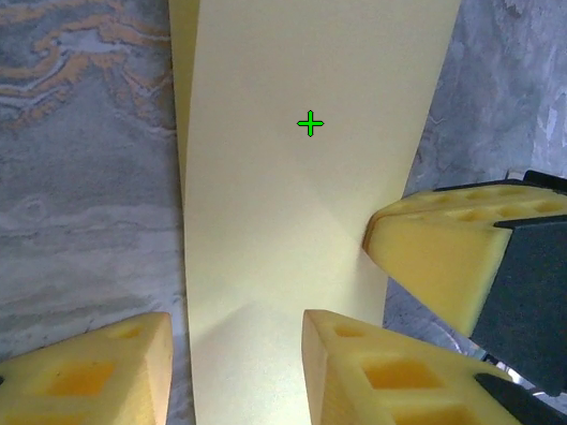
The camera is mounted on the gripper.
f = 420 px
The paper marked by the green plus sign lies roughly 2.1 inches from the fingertips.
